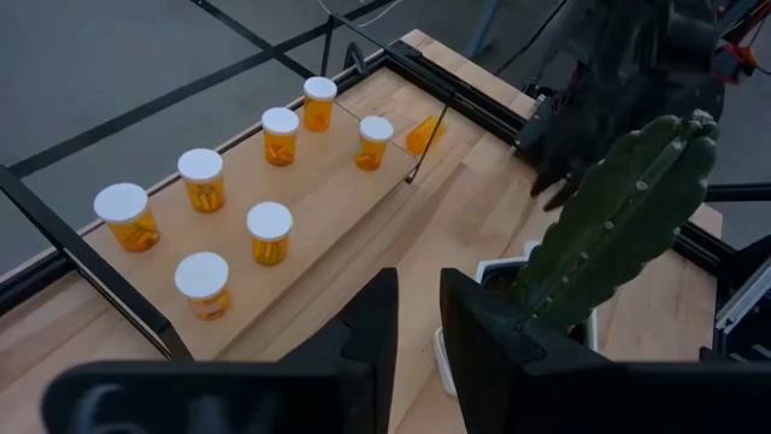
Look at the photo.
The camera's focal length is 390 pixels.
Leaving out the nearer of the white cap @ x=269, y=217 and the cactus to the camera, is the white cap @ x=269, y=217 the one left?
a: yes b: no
a
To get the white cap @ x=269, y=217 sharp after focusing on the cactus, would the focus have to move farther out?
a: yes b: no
a
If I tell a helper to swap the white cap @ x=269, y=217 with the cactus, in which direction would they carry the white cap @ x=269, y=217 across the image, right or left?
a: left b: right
b
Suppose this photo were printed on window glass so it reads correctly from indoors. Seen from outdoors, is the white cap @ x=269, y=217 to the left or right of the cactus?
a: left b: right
b
